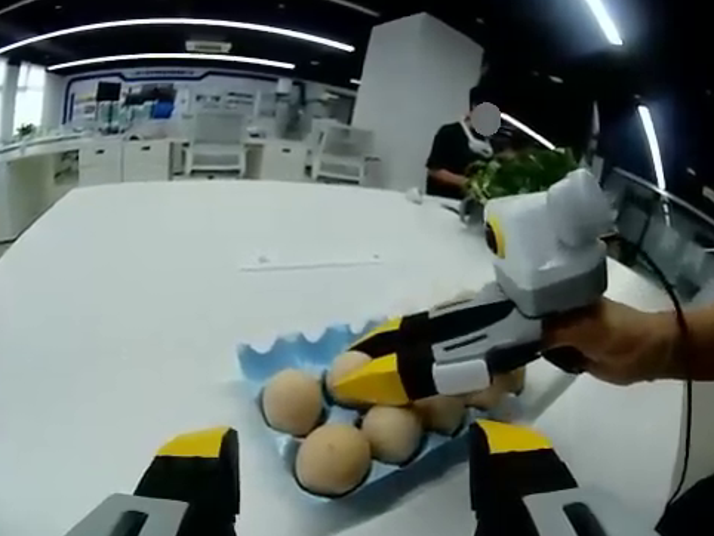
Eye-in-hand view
1. What's the range from the camera to the surface at x=510, y=431 (m)? Round it.
0.1
2. At what distance from the camera does the surface at x=194, y=150 appear (m)? Round it.
2.0
3. Depth to the surface at x=123, y=62, please. (in m) Round it.
3.8
